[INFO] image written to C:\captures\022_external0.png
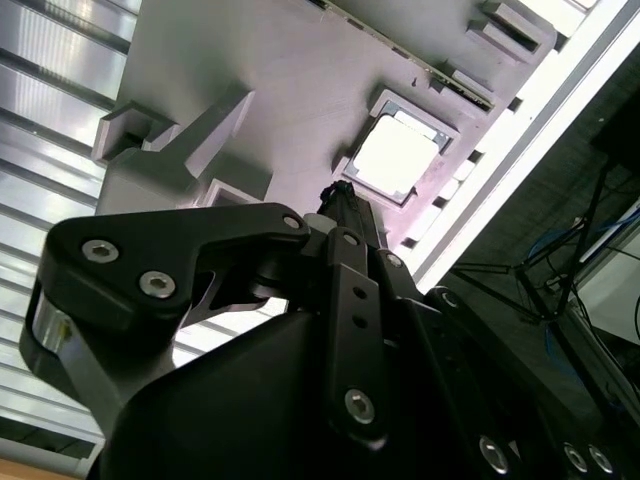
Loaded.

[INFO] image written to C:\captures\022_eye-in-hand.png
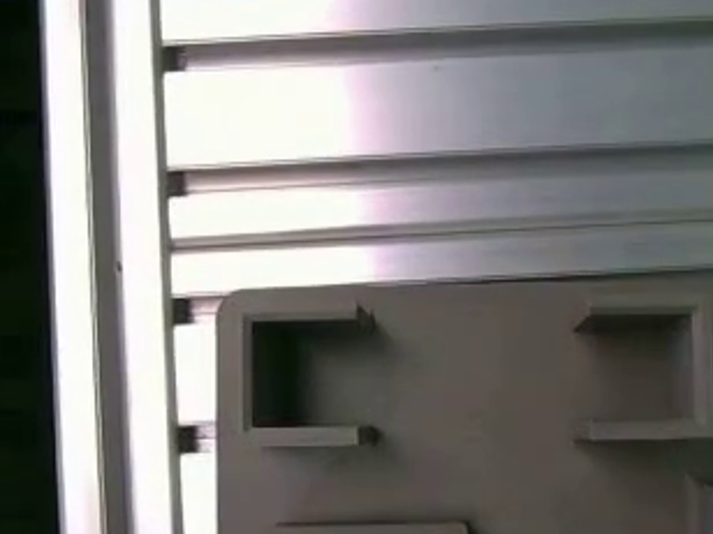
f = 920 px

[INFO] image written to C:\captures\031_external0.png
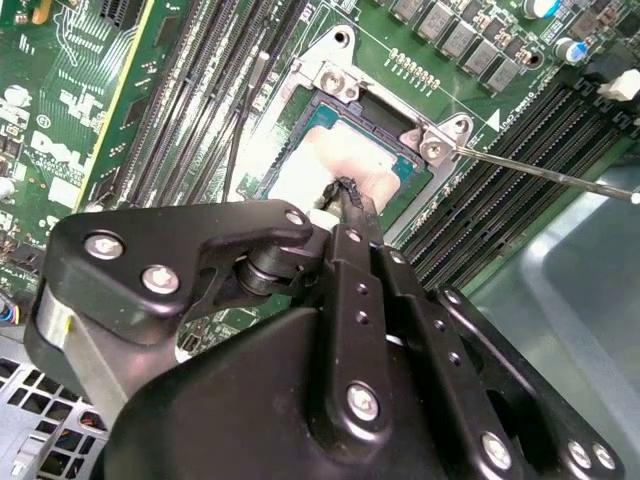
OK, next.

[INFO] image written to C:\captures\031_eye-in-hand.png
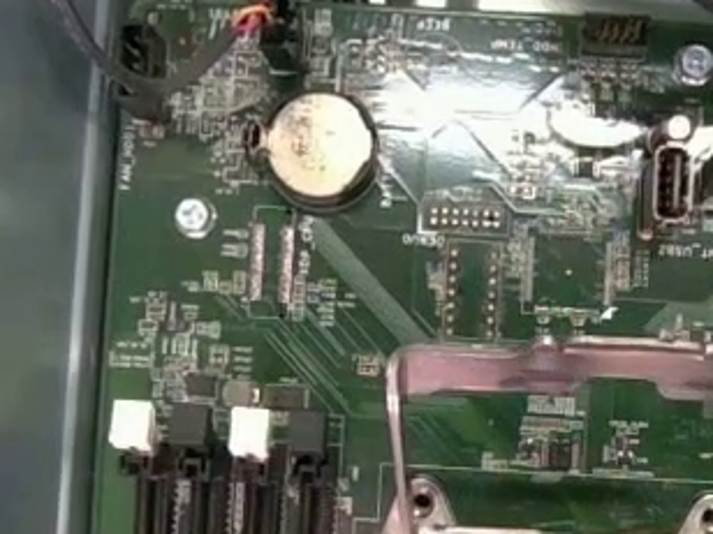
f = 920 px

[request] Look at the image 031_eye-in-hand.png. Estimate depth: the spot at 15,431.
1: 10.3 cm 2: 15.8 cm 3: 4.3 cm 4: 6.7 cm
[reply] 2
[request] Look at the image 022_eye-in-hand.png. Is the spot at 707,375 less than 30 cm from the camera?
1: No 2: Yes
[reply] 2
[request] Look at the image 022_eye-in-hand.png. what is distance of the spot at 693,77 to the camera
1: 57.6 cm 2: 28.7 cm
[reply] 2
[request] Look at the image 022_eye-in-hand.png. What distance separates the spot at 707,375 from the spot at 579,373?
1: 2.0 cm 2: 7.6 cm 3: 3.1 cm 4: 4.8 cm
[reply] 4
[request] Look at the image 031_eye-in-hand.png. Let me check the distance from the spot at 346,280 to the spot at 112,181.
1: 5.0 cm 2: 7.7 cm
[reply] 1
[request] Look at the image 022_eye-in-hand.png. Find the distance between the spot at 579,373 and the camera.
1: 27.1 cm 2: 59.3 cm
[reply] 1
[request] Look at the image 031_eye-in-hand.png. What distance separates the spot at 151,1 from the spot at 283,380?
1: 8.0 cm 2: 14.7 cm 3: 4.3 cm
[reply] 1
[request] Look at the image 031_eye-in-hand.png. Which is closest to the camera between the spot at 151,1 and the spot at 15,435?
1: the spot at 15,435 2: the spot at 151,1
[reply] 1
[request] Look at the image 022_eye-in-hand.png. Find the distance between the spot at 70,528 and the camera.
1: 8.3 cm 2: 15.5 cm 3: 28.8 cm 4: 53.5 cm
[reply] 3
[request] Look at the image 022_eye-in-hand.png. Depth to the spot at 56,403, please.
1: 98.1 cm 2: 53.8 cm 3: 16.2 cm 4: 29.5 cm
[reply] 4
